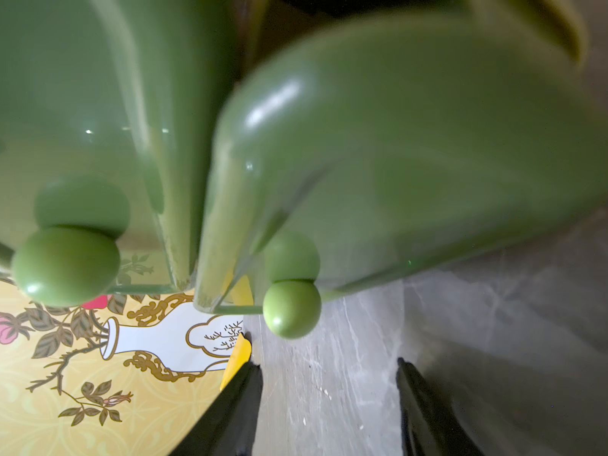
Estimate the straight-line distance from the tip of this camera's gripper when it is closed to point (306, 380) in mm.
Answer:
96

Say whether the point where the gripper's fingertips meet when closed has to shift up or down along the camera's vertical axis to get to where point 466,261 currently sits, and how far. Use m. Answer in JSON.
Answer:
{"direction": "up", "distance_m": 0.041}

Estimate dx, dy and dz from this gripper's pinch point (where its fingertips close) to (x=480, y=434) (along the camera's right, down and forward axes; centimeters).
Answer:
(4.3, 0.4, -2.5)

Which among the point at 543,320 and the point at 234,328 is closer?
the point at 543,320

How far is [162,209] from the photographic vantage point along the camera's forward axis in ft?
0.234

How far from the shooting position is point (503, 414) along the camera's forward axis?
0.214 ft

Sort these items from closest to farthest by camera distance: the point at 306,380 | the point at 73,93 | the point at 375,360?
1. the point at 73,93
2. the point at 375,360
3. the point at 306,380

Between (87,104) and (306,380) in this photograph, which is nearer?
(87,104)

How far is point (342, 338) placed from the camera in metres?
0.142

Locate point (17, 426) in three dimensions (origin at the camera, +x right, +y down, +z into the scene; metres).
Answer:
(-0.421, 0.273, 0.408)

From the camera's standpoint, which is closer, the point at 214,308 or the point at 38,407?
the point at 214,308

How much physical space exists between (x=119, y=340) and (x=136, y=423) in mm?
144

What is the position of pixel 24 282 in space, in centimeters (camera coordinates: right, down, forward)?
(-7.7, 1.4, 7.6)

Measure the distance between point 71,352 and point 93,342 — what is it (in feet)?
0.094

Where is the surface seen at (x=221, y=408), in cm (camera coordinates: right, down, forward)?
(-2.2, 4.7, 7.2)

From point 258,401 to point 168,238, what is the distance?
66mm

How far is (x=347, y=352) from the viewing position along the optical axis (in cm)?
13.6

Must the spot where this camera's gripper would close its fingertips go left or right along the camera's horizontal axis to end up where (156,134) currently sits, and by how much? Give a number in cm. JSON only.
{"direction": "left", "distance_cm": 3.3}

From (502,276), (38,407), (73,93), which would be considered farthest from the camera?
(38,407)

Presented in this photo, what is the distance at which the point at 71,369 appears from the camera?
42.7 cm

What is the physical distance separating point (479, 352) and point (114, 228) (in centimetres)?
11.6

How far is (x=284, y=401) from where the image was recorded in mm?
213

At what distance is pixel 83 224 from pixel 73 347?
485mm

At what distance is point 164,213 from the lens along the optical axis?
7.2 cm

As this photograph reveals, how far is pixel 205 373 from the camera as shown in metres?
0.497

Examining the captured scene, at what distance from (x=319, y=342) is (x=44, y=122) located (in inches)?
6.22

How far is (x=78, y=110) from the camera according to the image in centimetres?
4.7
